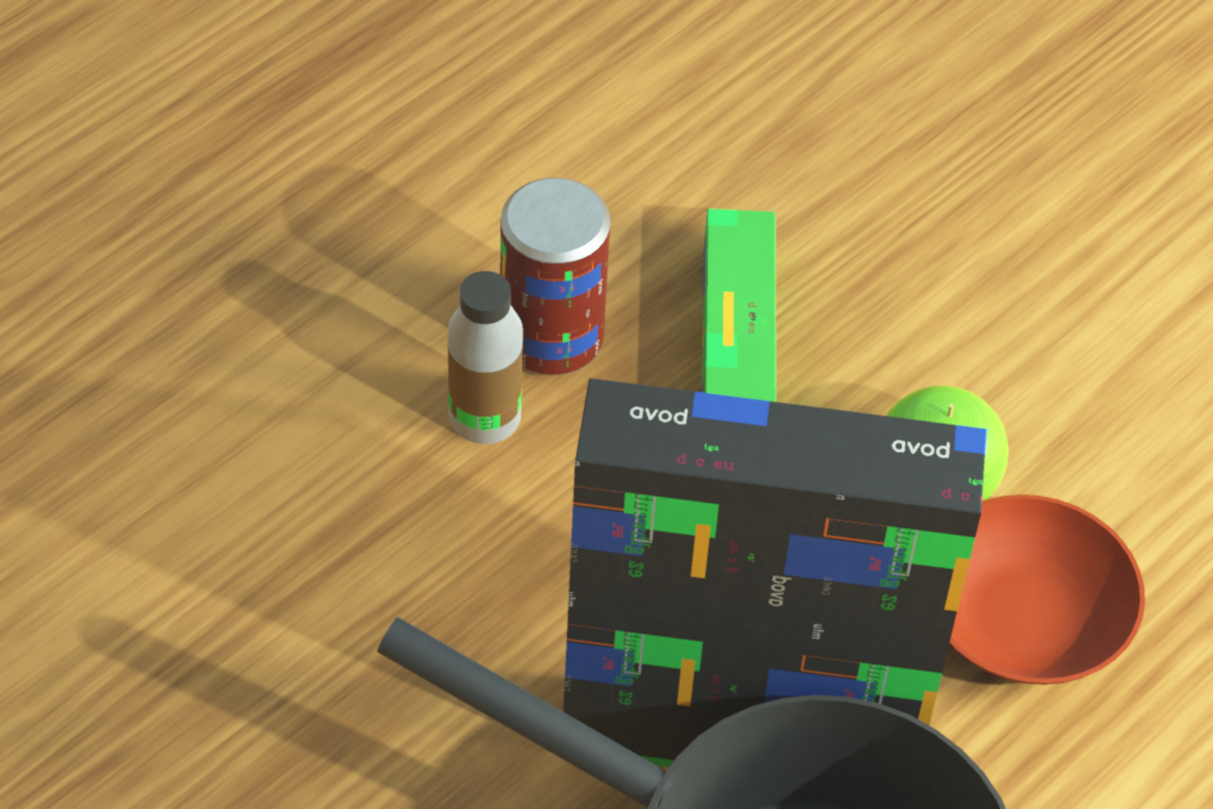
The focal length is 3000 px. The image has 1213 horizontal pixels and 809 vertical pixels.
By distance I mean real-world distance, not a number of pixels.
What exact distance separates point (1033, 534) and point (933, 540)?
1.057 feet

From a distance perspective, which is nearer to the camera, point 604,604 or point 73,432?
point 604,604

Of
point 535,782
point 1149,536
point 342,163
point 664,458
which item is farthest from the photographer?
point 342,163

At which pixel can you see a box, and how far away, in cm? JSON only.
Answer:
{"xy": [758, 559], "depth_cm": 153.9}

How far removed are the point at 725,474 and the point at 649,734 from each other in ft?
0.86

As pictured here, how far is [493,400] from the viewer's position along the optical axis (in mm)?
1818

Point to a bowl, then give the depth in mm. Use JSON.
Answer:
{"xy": [1046, 592], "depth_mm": 1800}

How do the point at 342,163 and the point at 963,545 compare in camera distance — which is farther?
the point at 342,163

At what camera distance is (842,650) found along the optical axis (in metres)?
1.60

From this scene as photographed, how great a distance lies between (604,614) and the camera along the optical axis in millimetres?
1601

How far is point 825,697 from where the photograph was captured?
5.328 feet

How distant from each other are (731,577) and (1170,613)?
368mm

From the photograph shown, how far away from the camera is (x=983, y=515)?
1.80m

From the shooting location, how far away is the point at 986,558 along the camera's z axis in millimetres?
1809

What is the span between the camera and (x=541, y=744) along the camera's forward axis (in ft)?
5.25

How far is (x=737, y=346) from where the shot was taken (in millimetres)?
1856

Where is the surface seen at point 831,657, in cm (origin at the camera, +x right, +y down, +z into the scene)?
(12.0, 13.6, 160.7)

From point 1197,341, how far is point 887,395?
0.21 metres

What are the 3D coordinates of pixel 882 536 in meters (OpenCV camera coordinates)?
(0.139, 0.066, 1.508)
